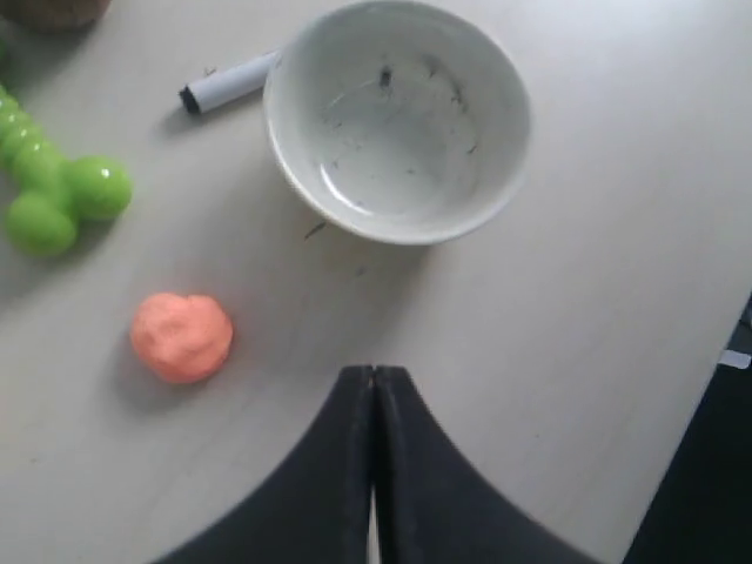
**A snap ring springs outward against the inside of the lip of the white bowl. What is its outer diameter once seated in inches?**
4.6

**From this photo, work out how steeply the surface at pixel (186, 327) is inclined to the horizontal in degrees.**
5

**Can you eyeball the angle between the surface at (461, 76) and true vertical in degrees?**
19

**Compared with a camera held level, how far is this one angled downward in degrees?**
76

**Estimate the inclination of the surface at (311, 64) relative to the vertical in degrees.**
25

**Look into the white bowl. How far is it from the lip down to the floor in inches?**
1.8

